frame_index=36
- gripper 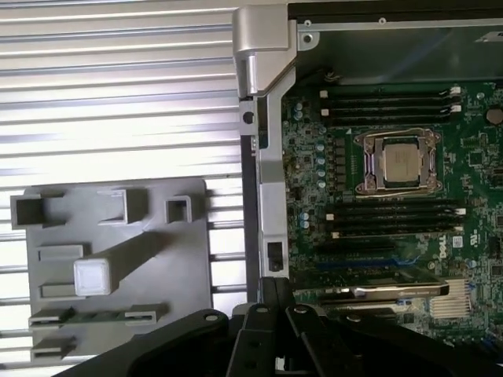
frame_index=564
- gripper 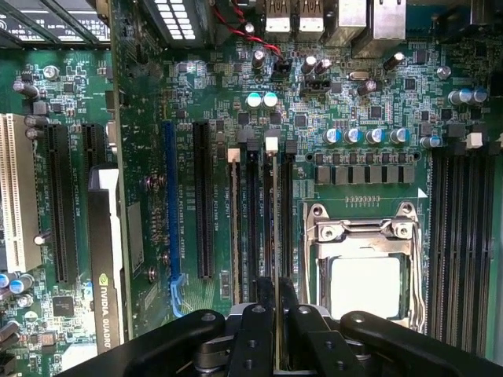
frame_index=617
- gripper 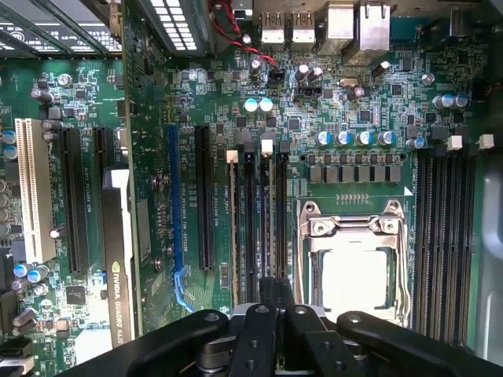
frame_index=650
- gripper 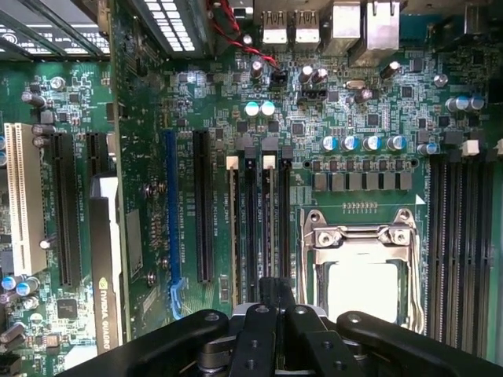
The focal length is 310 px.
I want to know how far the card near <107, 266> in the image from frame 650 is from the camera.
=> around 12.0 cm
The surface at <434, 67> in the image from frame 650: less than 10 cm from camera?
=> no
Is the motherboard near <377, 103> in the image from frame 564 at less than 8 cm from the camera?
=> no
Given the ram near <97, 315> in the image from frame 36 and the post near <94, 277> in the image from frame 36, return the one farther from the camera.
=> the ram
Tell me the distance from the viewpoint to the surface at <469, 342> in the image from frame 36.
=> around 36.0 cm
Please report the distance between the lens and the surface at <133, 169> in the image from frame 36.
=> around 37.5 cm
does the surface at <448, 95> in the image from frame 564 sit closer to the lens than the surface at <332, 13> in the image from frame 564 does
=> no
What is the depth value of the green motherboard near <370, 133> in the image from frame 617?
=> around 19.3 cm
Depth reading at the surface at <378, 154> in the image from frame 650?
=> around 18.8 cm
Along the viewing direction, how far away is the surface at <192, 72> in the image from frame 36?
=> around 37.2 cm
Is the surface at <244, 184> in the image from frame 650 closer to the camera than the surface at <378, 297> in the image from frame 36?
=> yes
